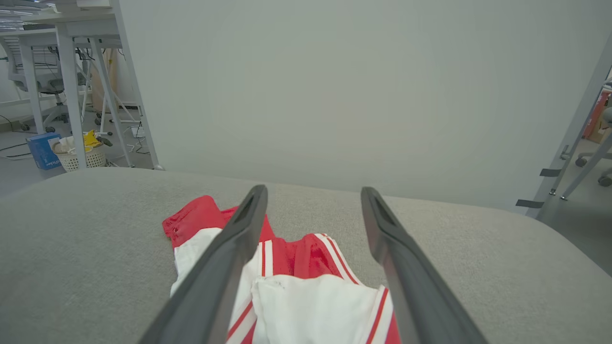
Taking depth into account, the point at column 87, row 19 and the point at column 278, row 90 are 804 millimeters apart.
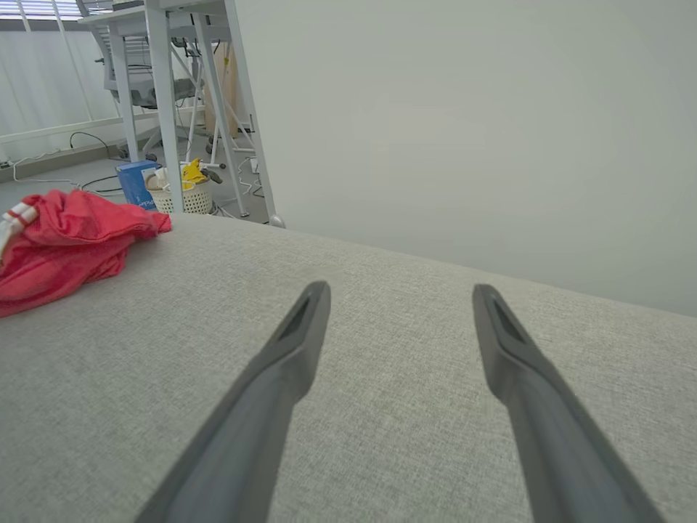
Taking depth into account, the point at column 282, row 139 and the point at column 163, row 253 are 393 millimeters apart.
